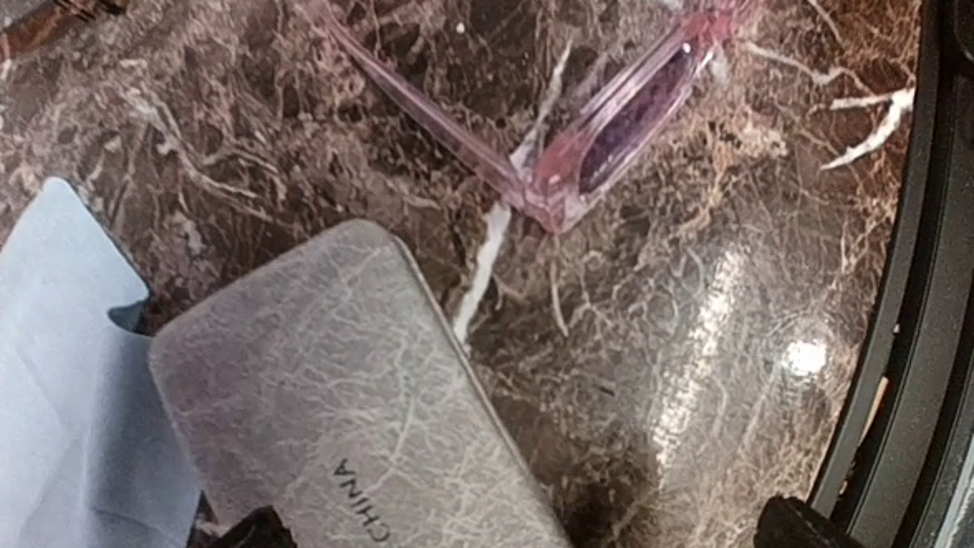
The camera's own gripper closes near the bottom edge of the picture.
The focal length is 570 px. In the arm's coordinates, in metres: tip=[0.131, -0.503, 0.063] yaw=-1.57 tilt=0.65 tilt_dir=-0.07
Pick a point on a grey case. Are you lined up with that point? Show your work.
Grey case: pixel (325, 401)
Where the gripper would land if lowered straight down: (523, 516)
Offset right in the image ≈ -0.042 m
Offset up in the image ≈ 0.025 m
Image right, in the arm's axes = (cos(yaw), sin(yaw)) = (cos(-1.57), sin(-1.57)) = (0.001, -1.000)
Image up, in the arm's axes = (-sin(yaw), cos(yaw)) = (1.000, 0.001)
Move = offset right * image right + offset up * image up = -0.042 * (0.001, -1.000) + 0.025 * (1.000, 0.001) = (0.025, 0.042) m
New position = tip + move = (0.131, -0.503) + (0.025, 0.042) = (0.156, -0.461) m
Length of the move = sqrt(0.025^2 + 0.042^2) = 0.049 m
Lined up (within 0.02 m)? 0.049 >= 0.02, so no
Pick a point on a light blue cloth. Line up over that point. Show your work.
Light blue cloth: pixel (96, 479)
Where the gripper would land if lowered straight down: (523, 516)
Offset right in the image ≈ -0.129 m
Offset up in the image ≈ -0.008 m (as if seen from straight overhead; perspective puts the point's pixel above the landing spot)
Image right, in the arm's axes = (cos(yaw), sin(yaw)) = (cos(-1.57), sin(-1.57)) = (0.001, -1.000)
Image up, in the arm's axes = (-sin(yaw), cos(yaw)) = (1.000, 0.001)
Move = offset right * image right + offset up * image up = -0.129 * (0.001, -1.000) + (-0.008) * (1.000, 0.001) = (-0.008, 0.129) m
New position = tip + move = (0.131, -0.503) + (-0.008, 0.129) = (0.123, -0.374) m
Length of the move = sqrt((-0.008)^2 + 0.129^2) = 0.129 m
Already lined up (within 0.02 m)? 0.129 >= 0.02, so no
